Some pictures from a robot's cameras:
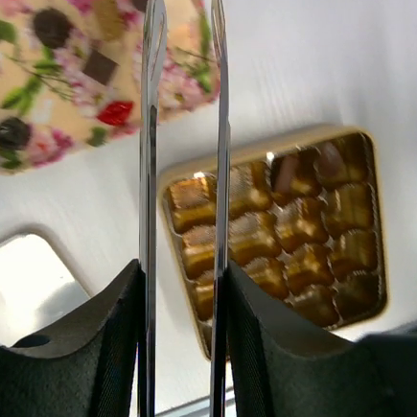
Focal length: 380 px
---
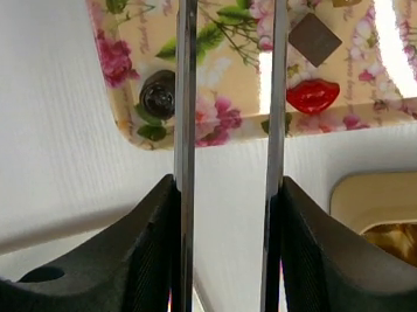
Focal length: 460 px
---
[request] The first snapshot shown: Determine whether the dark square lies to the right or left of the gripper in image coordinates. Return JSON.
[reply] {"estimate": "left"}
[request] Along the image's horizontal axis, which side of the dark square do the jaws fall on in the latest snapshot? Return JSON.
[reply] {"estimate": "left"}
